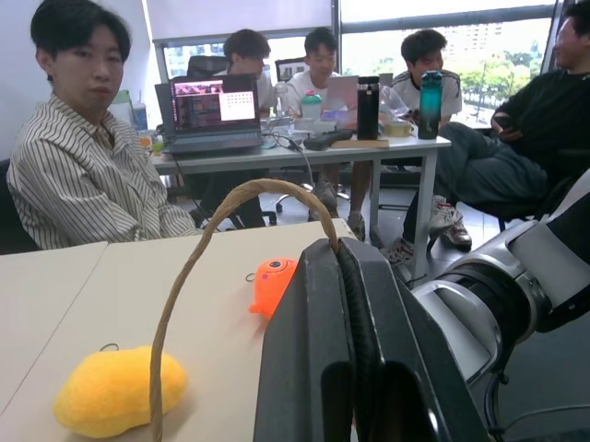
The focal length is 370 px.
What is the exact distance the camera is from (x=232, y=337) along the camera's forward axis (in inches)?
15.93

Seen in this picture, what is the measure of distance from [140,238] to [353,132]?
31.89 inches

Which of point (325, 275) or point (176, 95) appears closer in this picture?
point (325, 275)

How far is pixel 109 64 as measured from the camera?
829 millimetres

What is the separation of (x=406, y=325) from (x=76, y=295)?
1.841 ft

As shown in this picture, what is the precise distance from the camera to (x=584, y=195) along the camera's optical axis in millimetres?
235

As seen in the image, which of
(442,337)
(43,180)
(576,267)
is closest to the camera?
(442,337)

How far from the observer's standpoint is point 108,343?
1.364 ft

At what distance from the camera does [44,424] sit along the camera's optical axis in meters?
0.313

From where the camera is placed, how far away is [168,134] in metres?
1.297

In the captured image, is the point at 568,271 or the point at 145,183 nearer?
the point at 568,271

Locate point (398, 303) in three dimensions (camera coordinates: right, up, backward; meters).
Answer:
(0.019, -0.015, -0.068)

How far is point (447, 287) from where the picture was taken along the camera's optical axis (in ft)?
0.788

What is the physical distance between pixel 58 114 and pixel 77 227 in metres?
0.266

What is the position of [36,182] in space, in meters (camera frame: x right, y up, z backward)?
(-0.532, 0.081, -0.745)

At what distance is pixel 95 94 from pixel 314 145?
24.72 inches

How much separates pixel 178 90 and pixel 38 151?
59.9cm

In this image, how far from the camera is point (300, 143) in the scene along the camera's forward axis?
124.5cm

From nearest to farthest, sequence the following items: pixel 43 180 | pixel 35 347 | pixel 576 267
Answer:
pixel 576 267 → pixel 35 347 → pixel 43 180

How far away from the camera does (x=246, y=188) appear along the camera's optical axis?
105 mm

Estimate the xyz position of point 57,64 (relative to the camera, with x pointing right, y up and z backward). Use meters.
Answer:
(-0.522, 0.348, -0.796)

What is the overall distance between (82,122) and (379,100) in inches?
33.87
